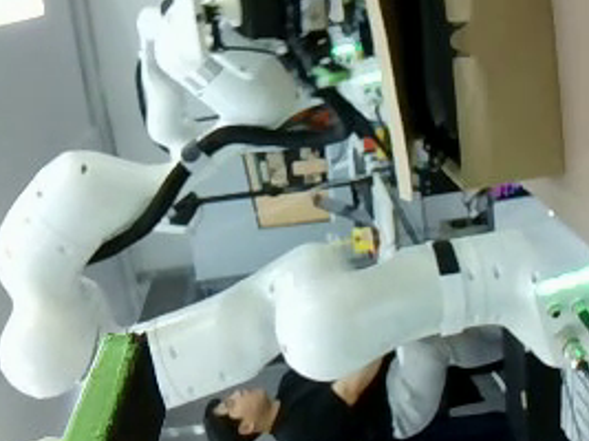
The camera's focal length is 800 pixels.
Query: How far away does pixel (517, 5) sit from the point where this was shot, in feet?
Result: 1.9 ft or so.
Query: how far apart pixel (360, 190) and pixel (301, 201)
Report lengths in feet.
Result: approx 1.1 ft
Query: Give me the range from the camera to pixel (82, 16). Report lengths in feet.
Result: Somewhere near 18.7 ft.
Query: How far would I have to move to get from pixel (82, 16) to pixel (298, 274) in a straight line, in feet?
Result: approx 17.3 ft
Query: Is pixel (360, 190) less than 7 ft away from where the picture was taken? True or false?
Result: False.
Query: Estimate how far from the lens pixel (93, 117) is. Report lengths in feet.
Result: It's about 18.9 ft away.
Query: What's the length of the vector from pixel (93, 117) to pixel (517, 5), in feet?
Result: My estimate is 18.0 ft.
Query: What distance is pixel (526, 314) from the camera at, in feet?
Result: Around 3.0 ft.
